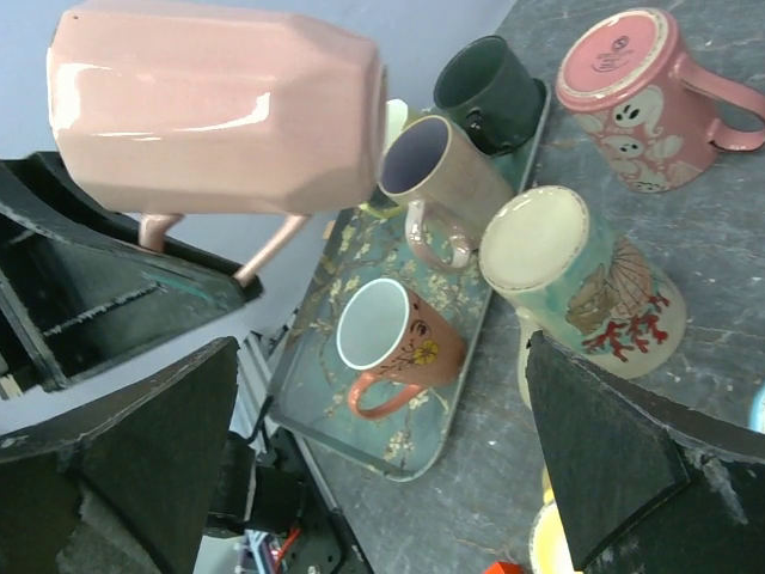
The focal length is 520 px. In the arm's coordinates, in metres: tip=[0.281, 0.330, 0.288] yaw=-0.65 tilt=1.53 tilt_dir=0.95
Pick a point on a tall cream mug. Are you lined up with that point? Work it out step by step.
Tall cream mug: pixel (581, 284)
Going straight down, the gripper lands at: (682, 513)
Error right in the picture ≈ 0.014 m (as if seen from straight overhead; perspective puts the point's pixel left of the landing spot)
Error up in the picture ≈ 0.102 m
Picture right, in the arm's axes = (cos(yaw), sin(yaw)) = (cos(-0.65), sin(-0.65)) = (0.796, -0.605)
Picture up, in the arm's axes = (-sin(yaw), cos(yaw)) = (0.605, 0.796)
Move = error right * picture right + error up * picture up = 0.014 * (0.796, -0.605) + 0.102 * (0.605, 0.796) = (0.073, 0.073) m
New position = tip + move = (0.281, 0.330) + (0.073, 0.073) = (0.354, 0.403) m
Distance to move = sqrt(0.073^2 + 0.073^2) = 0.103 m
Lined up (within 0.02 m)? 0.103 >= 0.02, so no
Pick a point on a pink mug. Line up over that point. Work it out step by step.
Pink mug: pixel (637, 92)
Going straight down, the gripper lands at: (682, 513)
Error right in the picture ≈ 0.081 m (as if seen from straight overhead; perspective puts the point's pixel left of the landing spot)
Error up in the picture ≈ 0.231 m
Picture right, in the arm's axes = (cos(yaw), sin(yaw)) = (cos(-0.65), sin(-0.65)) = (0.796, -0.605)
Picture up, in the arm's axes = (-sin(yaw), cos(yaw)) = (0.605, 0.796)
Move = error right * picture right + error up * picture up = 0.081 * (0.796, -0.605) + 0.231 * (0.605, 0.796) = (0.204, 0.135) m
New position = tip + move = (0.281, 0.330) + (0.204, 0.135) = (0.485, 0.465) m
Distance to move = sqrt(0.204^2 + 0.135^2) = 0.245 m
Lined up already (within 0.02 m)? 0.245 >= 0.02, so no
